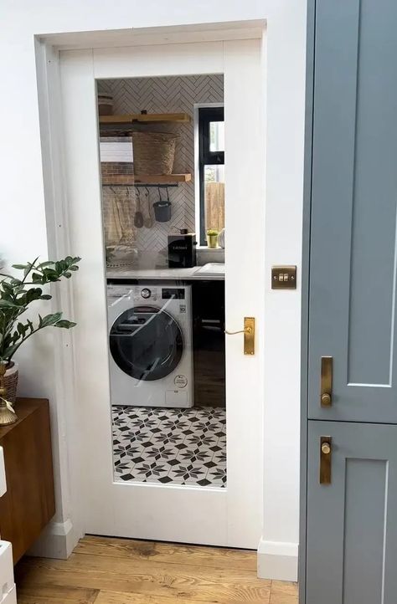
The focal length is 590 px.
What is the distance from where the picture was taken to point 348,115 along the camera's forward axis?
145 centimetres

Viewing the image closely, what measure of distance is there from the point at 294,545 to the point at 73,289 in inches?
53.2

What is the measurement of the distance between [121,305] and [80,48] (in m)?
1.02

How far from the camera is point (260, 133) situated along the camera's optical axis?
85.7 inches

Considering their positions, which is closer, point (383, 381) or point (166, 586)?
point (383, 381)

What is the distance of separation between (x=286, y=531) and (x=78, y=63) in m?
1.99

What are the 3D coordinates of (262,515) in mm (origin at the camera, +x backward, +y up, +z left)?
(-2369, -860, -257)

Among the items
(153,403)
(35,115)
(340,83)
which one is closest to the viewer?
(340,83)

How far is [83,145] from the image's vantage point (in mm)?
2322

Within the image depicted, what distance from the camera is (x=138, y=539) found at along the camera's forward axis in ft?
8.52

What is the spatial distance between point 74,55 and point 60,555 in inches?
79.9

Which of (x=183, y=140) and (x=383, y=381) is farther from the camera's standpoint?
(x=183, y=140)

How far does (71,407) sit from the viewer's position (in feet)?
8.21

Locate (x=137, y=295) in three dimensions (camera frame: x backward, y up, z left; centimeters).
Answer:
(-249, 3, 26)

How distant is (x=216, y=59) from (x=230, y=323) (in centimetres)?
100

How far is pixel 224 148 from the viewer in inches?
88.7

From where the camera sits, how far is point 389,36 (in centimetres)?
141

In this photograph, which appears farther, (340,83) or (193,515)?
(193,515)

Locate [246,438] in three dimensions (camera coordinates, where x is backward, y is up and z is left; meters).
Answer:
(-2.42, -0.56, -0.20)

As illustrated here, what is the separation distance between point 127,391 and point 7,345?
599mm

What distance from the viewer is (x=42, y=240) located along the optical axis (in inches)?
89.0

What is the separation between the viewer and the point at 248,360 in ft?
7.72

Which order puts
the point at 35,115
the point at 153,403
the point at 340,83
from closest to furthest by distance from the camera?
the point at 340,83 < the point at 35,115 < the point at 153,403
